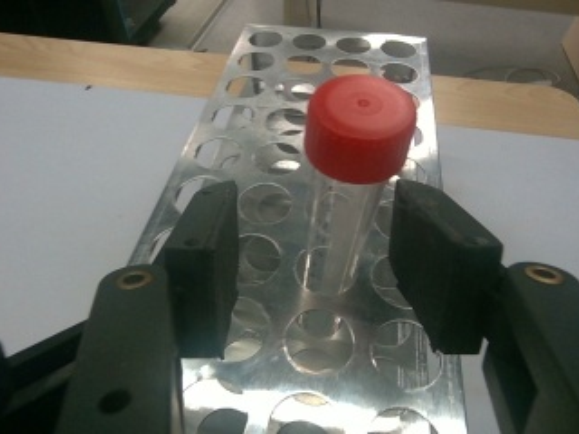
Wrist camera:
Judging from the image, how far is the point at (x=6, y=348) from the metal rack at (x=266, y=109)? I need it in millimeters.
Around 162 millimetres.

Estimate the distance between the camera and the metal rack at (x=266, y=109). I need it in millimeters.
Around 174 millimetres.

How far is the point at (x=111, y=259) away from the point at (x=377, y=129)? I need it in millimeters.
Around 183 millimetres.

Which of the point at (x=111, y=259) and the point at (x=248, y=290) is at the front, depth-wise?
The point at (x=248, y=290).

